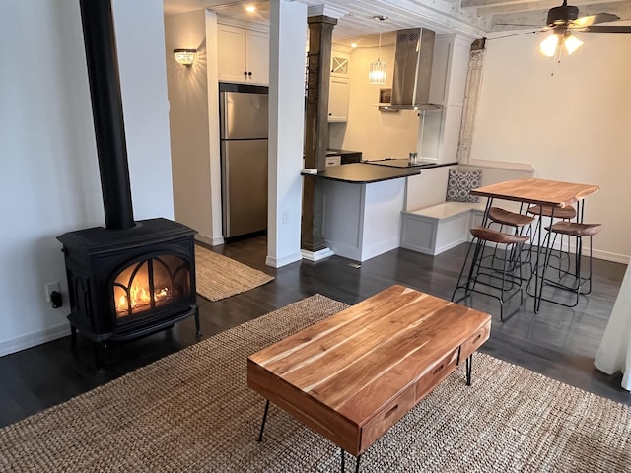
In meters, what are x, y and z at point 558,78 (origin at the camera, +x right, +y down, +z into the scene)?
(2.75, -1.79, 4.96)

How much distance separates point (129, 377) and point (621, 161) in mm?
5149

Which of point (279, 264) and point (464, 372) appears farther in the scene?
point (279, 264)

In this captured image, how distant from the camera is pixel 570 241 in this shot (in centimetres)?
519

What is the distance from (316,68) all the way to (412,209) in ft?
6.42

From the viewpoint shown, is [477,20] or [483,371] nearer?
[483,371]

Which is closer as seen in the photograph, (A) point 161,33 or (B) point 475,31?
(A) point 161,33

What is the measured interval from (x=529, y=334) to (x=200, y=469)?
7.96 feet

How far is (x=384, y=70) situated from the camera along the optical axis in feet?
16.3

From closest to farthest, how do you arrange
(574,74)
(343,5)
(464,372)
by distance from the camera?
(464,372) < (343,5) < (574,74)

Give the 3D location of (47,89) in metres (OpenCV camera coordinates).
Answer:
(-1.55, -0.85, 2.53)

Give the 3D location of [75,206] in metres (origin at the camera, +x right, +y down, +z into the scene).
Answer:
(-1.51, -0.19, 2.75)

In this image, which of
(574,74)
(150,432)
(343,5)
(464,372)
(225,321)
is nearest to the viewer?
(150,432)

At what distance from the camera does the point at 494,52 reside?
5344 millimetres

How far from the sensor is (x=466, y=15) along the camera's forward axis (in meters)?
4.88

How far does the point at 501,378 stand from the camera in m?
2.56

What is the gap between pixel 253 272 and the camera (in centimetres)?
411

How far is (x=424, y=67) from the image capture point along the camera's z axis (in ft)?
16.6

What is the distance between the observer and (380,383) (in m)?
1.71

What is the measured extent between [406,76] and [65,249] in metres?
4.01

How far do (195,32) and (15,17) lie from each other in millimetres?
2232

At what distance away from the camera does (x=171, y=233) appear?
105 inches

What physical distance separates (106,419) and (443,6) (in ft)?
15.2
